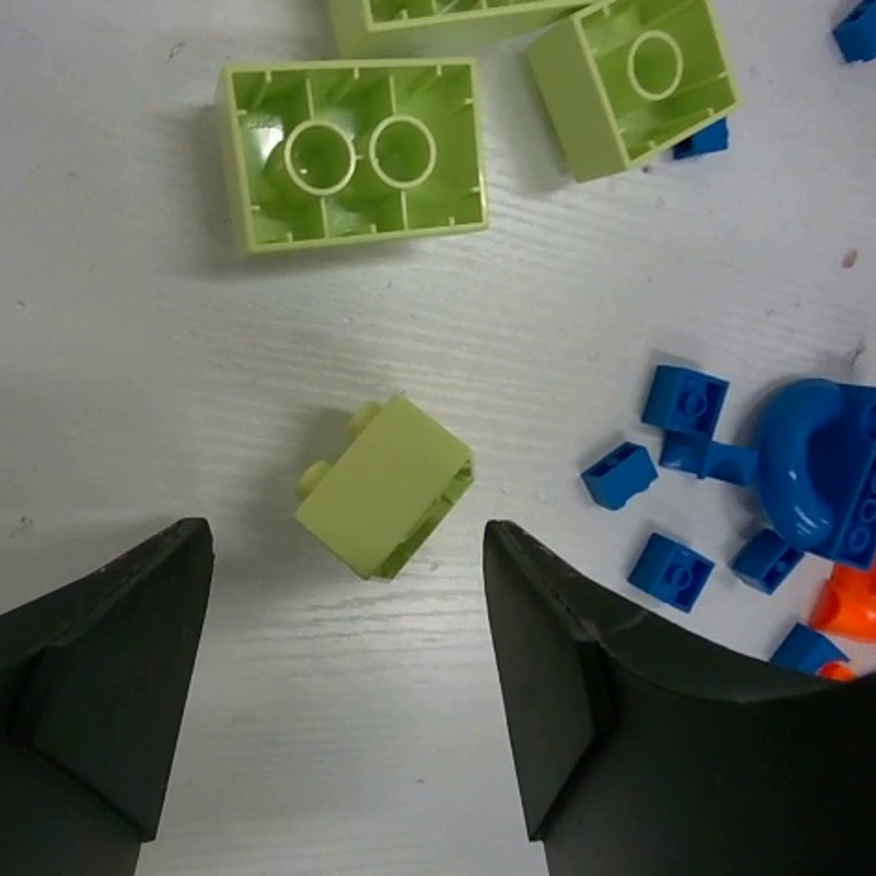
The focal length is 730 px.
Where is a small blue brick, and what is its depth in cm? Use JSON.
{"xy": [670, 574], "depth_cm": 19.2}
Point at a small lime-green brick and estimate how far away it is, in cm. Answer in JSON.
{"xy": [373, 505], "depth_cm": 14.6}
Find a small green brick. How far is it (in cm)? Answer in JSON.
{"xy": [346, 153], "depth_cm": 13.2}
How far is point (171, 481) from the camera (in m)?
0.156
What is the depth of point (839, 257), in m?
0.197
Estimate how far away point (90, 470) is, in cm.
15.0
